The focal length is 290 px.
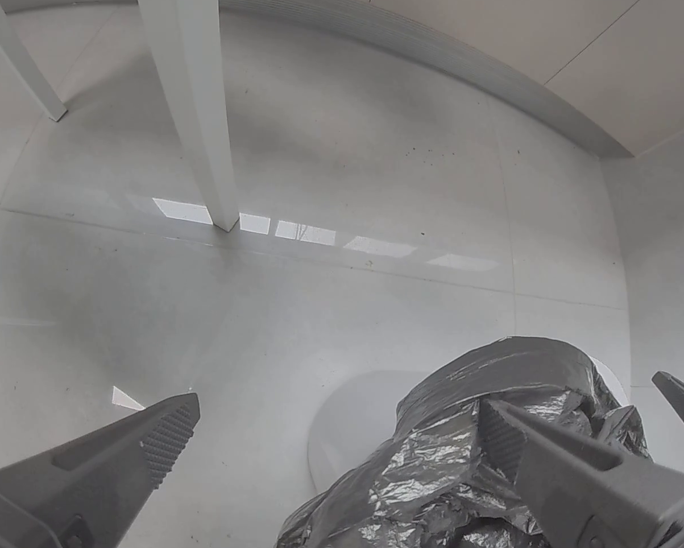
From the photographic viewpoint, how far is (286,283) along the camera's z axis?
1.154ft

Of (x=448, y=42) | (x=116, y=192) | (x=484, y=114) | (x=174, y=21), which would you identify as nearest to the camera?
(x=174, y=21)

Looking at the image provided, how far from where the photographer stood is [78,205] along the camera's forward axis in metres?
0.289

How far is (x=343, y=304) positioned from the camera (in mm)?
367

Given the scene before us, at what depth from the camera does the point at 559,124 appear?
60.3cm

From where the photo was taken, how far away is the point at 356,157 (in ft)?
1.376

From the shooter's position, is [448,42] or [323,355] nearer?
[323,355]

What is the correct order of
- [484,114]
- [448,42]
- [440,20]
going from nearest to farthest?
[440,20] < [448,42] < [484,114]

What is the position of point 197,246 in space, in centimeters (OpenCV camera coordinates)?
(-17.3, -3.2, 32.9)

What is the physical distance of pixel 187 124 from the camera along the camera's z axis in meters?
0.154

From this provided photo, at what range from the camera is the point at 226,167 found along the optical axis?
223 millimetres

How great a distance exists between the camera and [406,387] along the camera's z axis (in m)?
0.367

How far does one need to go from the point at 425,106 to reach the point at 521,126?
27.9 centimetres

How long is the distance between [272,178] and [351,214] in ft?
0.387

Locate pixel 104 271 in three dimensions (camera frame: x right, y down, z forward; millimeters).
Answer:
(-282, 0, 289)

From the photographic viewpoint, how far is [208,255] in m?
0.331

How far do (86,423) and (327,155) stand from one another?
0.466m

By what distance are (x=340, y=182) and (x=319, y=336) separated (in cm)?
21.1

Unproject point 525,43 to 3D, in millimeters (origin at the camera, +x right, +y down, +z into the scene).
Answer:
(329, -397, 377)

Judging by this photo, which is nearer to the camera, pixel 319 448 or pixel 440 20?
pixel 319 448

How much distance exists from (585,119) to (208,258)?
87.1cm

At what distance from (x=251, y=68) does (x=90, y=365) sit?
0.483m
